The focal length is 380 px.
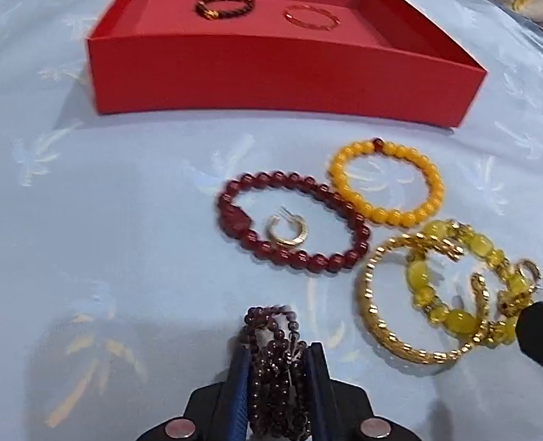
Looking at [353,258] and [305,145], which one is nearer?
[353,258]

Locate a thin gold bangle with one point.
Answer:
(311,17)

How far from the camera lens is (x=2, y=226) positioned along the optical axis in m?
0.148

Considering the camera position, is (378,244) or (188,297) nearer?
(188,297)

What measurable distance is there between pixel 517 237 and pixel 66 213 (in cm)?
24.0

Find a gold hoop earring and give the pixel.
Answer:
[286,229]

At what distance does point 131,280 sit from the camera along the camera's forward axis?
0.143m

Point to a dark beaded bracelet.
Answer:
(224,6)

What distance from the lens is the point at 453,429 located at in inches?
4.69

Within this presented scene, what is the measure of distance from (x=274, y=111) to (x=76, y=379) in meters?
0.175

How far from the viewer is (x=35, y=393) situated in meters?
0.108

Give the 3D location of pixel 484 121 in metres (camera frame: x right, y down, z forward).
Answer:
(0.172, -0.084, 0.269)

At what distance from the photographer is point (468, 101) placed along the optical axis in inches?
8.85

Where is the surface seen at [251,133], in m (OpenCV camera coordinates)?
(-0.011, -0.048, 0.206)

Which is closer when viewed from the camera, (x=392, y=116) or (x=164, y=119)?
(x=164, y=119)

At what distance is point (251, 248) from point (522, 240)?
0.157m

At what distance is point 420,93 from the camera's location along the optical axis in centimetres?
21.8

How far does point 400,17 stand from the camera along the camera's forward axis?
30.7cm

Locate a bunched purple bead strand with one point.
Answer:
(277, 369)

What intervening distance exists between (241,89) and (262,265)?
0.104 m

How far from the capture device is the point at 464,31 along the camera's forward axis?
0.414 m
